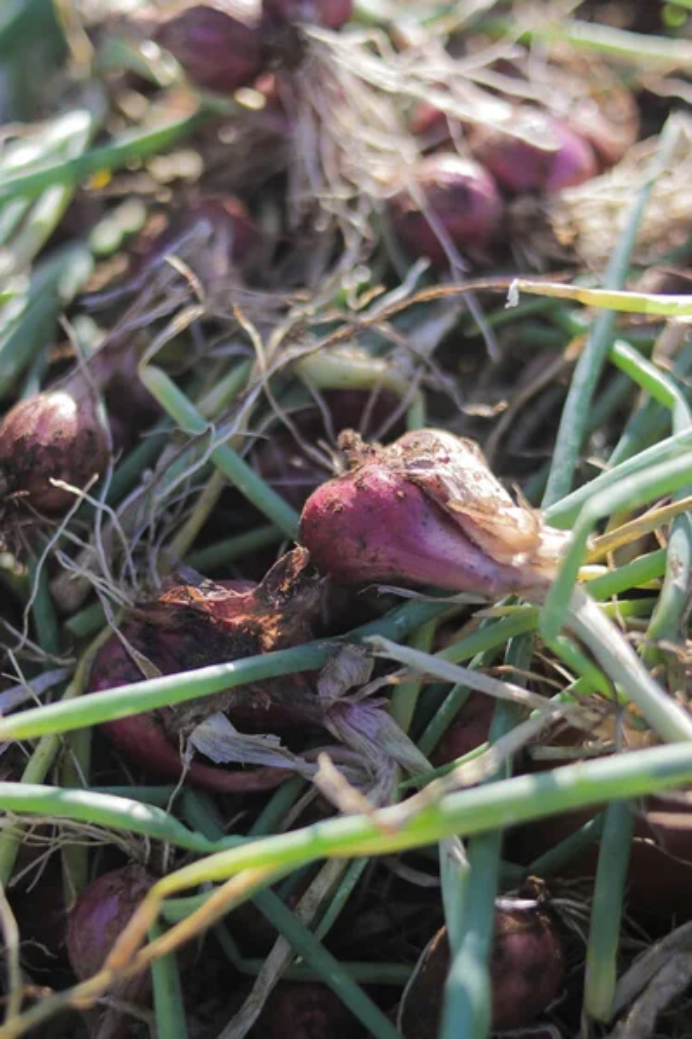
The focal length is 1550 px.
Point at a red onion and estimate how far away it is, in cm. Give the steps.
Pixel: (426, 520)
Endpoints: (308, 499), (561, 548)
Apparent size = sqrt((561 - 308)^2 + (548 - 499)^2) = 258 px
Real size ≈ 5.0 cm
Distance from the camera = focal length * real size / apparent size = 1550 * 5.0 / 258 = 30.0 cm
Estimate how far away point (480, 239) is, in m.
0.408
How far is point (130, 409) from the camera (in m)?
0.382
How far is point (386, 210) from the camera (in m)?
0.416
